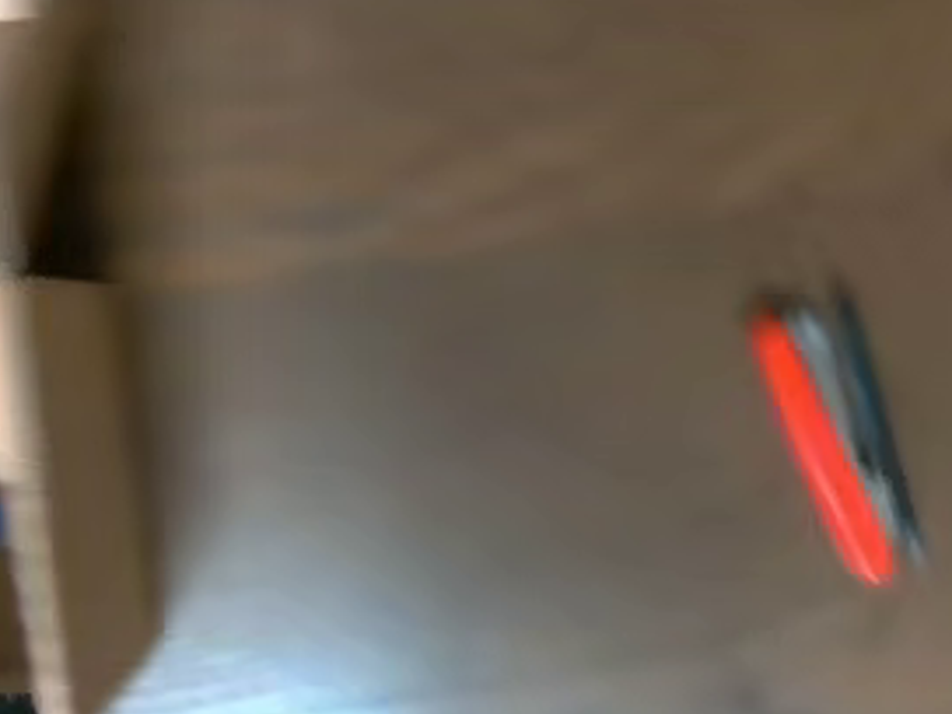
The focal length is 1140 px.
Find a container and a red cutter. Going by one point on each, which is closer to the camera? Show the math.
Container: at (75, 488), depth: about 34.1 cm
Red cutter: at (831, 442), depth: about 41.9 cm
Comparison: 34.1 < 41.9
Closer: container
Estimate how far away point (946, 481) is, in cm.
44.8
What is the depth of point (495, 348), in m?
0.42
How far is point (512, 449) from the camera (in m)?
0.42
